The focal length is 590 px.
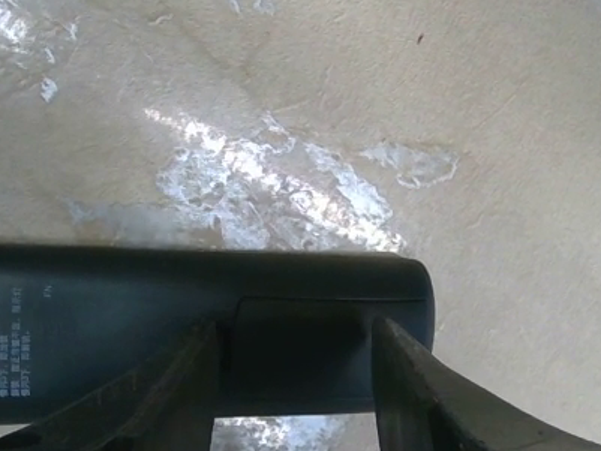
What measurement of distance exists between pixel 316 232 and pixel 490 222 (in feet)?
0.198

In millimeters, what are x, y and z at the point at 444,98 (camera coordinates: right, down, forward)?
(44, -39, 185)

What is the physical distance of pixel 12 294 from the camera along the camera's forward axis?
13.9 cm

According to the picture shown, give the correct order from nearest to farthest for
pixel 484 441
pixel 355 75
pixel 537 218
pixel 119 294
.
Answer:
1. pixel 484 441
2. pixel 119 294
3. pixel 355 75
4. pixel 537 218

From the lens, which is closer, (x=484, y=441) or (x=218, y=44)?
(x=484, y=441)

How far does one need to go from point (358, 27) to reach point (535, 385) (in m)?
0.137

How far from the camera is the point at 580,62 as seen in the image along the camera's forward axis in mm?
198

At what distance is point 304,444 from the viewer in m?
0.183

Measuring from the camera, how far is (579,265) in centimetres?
20.7

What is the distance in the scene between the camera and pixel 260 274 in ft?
0.516

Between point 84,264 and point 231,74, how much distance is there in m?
0.065

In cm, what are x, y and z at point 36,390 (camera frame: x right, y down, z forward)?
(-6.5, 4.1, 14.3)

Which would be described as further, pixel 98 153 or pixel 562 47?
pixel 562 47

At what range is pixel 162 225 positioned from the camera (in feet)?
0.537

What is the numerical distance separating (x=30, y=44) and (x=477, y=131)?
0.131m

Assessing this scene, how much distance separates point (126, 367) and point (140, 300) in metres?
0.018

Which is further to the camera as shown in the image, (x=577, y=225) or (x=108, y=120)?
(x=577, y=225)

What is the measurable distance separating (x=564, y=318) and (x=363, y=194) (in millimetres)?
90

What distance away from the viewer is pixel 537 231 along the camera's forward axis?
200 millimetres

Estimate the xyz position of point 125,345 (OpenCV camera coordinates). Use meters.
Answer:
(-0.044, 0.030, 0.147)

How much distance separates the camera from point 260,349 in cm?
15.4

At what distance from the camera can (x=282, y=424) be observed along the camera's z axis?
0.180 meters

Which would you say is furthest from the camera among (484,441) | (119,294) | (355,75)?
(355,75)
